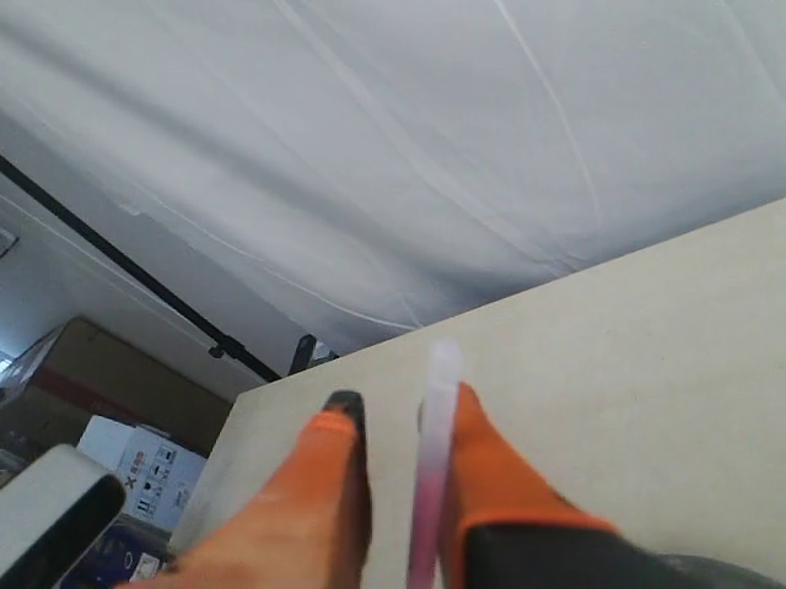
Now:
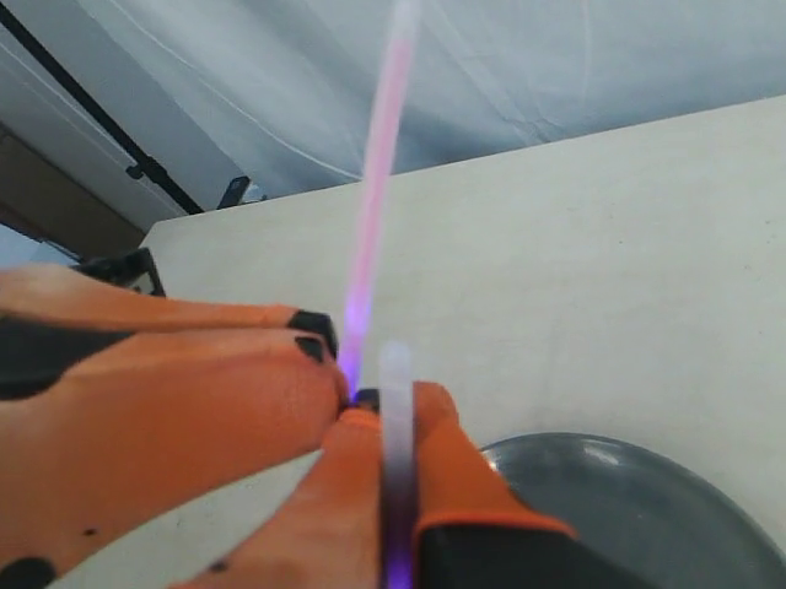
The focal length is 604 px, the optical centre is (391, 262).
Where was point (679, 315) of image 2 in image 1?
[724, 425]
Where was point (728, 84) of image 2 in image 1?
[723, 203]
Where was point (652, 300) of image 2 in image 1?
[697, 412]
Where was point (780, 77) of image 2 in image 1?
[768, 191]
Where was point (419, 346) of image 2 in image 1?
hidden
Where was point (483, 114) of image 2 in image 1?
[513, 258]
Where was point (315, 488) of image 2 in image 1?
on the gripper
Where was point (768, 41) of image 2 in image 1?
[745, 165]
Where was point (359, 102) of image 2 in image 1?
[403, 265]
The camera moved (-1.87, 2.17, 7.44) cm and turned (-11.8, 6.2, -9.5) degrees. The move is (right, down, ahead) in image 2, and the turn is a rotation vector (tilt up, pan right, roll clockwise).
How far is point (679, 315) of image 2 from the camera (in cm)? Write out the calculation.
In image 1: (724, 425)
Lens distortion: small
Corrected for the turn = (724, 425) rotated by (11.8, -6.2, 9.5) degrees = (614, 335)
Disparity in x = 614 - 679 = -65 px
Pixels from centre = 614 - 391 = 223 px
Depth = (focal length × move right - pixels from centre × move ahead) / disparity = (604 × (-1.87) - 223 × 7.44) / (-65) = (-1129.48 - 1659.12) / (-65) = -2788.6 / (-65) = 42.9 cm
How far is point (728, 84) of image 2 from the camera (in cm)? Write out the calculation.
In image 1: (723, 203)
Lens distortion: small
Corrected for the turn = (723, 203) rotated by (11.8, -6.2, 9.5) degrees = (667, 130)
Disparity in x = 667 - 728 = -61 px
Pixels from centre = 667 - 391 = 276 px
Depth = (focal length × move right - pixels from centre × move ahead) / disparity = (604 × (-1.87) - 276 × 7.44) / (-61) = (-1129.48 - 2053.44) / (-61) = -3182.92 / (-61) = 52.2 cm
